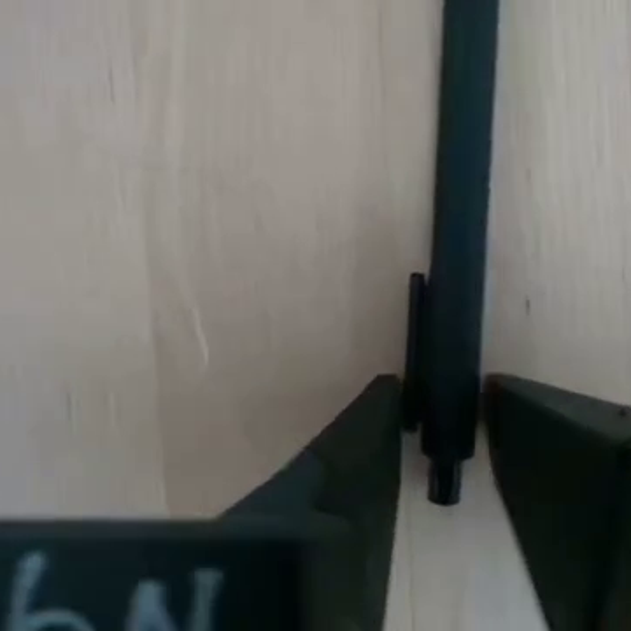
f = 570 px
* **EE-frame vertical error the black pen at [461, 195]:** 4 cm up
